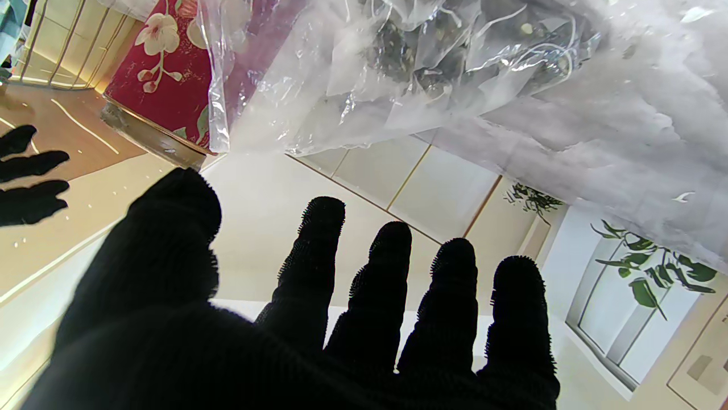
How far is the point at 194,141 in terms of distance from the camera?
0.267m

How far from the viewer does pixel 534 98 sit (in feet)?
0.817

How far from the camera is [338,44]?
0.184m

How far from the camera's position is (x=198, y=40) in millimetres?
245

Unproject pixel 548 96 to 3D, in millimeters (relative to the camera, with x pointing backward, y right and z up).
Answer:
(-239, 150, 89)

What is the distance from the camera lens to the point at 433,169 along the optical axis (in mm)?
473

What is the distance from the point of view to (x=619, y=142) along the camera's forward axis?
244 mm

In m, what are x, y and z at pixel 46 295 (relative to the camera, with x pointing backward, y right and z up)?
(-0.660, -0.666, -0.181)

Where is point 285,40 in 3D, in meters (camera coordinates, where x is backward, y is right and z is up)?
(-0.170, -0.038, 0.094)

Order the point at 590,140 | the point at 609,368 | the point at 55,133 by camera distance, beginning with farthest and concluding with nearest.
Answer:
the point at 55,133 → the point at 609,368 → the point at 590,140

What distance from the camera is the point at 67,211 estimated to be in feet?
2.395

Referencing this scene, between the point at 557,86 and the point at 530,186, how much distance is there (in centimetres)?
22.8

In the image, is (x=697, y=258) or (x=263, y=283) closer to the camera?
(x=697, y=258)

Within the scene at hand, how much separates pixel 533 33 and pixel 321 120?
0.129 meters

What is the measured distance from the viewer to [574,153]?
0.293m

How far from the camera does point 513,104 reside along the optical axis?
0.272 metres

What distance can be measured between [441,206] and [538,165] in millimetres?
141

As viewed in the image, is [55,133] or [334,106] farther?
[55,133]

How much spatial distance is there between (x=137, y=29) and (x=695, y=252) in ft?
3.865

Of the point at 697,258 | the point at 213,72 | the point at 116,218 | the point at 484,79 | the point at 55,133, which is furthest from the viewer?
the point at 55,133

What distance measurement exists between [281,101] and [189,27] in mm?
132

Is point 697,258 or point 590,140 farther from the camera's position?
point 697,258

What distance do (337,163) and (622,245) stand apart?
437 millimetres
